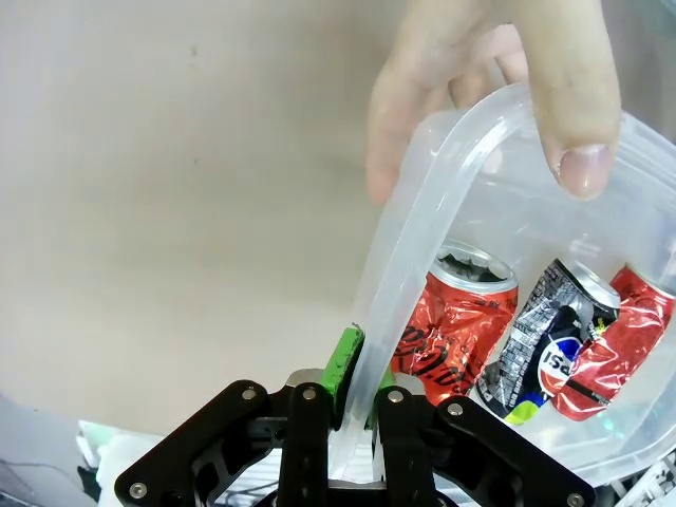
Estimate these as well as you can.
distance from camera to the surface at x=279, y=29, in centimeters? Roughly 25.7cm
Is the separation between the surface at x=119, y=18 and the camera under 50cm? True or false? True
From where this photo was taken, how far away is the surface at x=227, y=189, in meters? Roughly 0.304m
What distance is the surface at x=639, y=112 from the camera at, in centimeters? Roughly 31.5cm
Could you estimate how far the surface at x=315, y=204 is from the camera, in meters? Roughly 0.320m
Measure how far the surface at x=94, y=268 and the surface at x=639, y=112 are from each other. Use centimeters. Roughly 60.2cm
